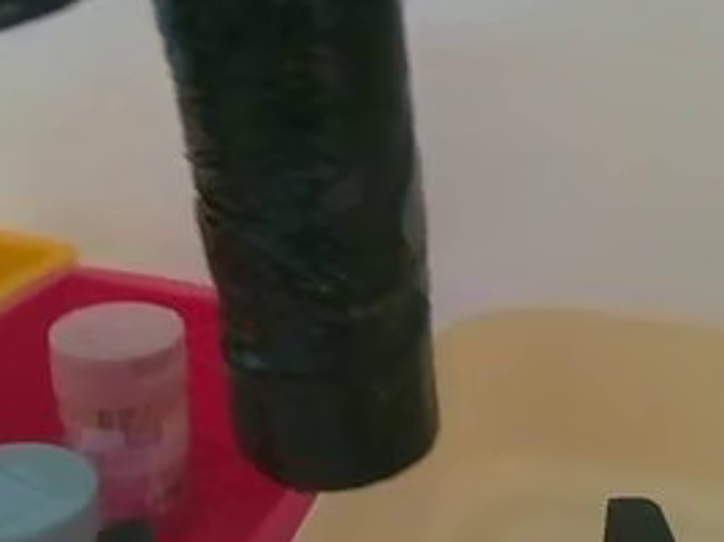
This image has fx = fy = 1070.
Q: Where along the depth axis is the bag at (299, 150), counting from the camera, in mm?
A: around 195 millimetres
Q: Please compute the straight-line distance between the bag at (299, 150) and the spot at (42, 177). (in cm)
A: around 42.3 centimetres
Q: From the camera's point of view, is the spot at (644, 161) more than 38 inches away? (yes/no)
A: no
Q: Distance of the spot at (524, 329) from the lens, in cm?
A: around 43.6 centimetres
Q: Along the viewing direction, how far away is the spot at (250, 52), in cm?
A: around 18.8 centimetres
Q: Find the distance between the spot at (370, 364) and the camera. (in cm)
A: around 21.4 centimetres
